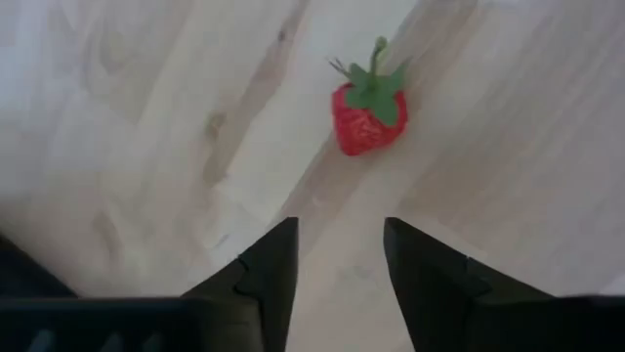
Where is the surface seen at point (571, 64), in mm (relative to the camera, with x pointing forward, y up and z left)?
(127, 47, -105)

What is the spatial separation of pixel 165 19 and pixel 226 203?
10.3 centimetres

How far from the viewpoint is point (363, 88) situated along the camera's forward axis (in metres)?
0.139

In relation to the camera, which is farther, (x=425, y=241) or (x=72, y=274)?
(x=72, y=274)

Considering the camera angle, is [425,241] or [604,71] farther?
[604,71]

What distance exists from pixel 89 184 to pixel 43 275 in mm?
79

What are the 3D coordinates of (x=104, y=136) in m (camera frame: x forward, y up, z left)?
(0.189, 0.026, 0.127)

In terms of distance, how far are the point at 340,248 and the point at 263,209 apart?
0.047m

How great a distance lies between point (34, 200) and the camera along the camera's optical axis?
21.4cm

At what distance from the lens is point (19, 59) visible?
0.192 meters

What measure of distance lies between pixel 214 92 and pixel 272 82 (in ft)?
0.109

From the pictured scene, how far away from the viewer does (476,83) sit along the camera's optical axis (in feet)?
0.450

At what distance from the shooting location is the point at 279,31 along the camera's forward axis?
5.99 inches

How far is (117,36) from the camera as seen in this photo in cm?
17.3

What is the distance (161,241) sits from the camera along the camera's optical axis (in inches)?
7.69

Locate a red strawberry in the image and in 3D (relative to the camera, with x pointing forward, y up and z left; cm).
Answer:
(367, 117), at (13.6, 2.6, -2.3)

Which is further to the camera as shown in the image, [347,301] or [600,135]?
[347,301]

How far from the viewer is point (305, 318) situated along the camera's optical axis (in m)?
0.182
